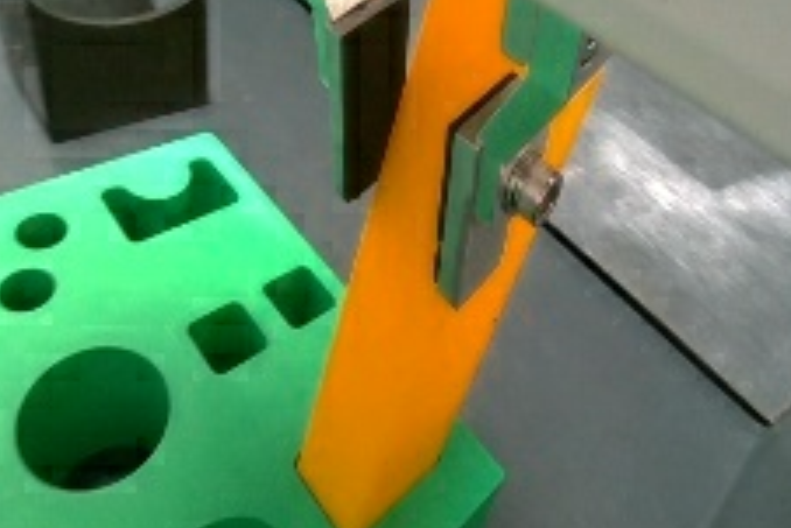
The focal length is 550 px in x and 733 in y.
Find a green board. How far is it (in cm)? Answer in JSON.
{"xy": [292, 410], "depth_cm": 22.3}
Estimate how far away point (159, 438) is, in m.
0.246
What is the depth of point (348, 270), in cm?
36.0
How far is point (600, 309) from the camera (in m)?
0.387
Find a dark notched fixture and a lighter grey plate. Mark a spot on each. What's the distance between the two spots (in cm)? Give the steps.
Dark notched fixture: pixel (117, 54), depth ≈ 37.7 cm
Lighter grey plate: pixel (680, 229), depth ≈ 38.7 cm
Difference across the image ≈ 40.6 cm
Depth difference = 38.7 − 37.7 = 1.0 cm
Straight-line distance = √(difference across the image² + depth difference²) = √(40.6² + 1.0²) = 40.6 cm
